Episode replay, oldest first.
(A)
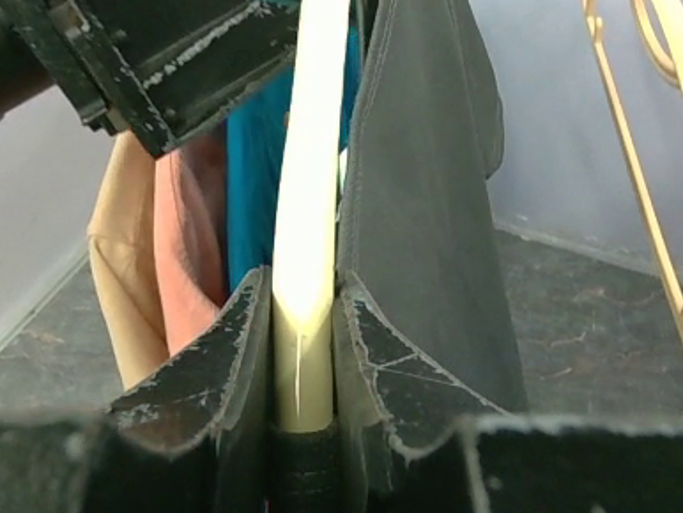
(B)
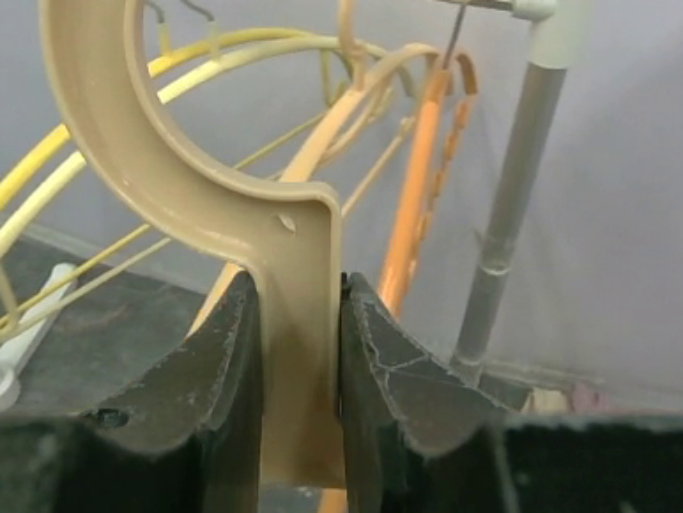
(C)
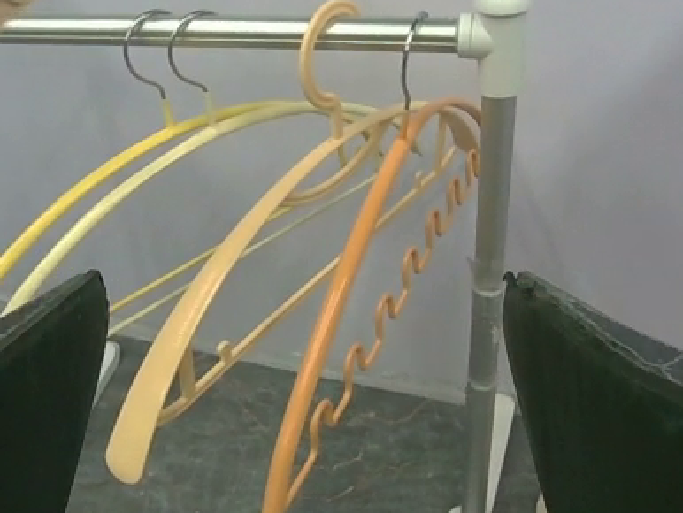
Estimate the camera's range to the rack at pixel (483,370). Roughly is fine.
54 cm
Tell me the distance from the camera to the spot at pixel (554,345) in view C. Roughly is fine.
12 cm
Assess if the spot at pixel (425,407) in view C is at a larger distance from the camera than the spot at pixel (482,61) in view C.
yes
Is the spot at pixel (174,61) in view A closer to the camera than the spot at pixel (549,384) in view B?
yes
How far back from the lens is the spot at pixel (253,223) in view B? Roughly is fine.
12 cm
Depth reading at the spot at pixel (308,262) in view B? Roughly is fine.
12 cm
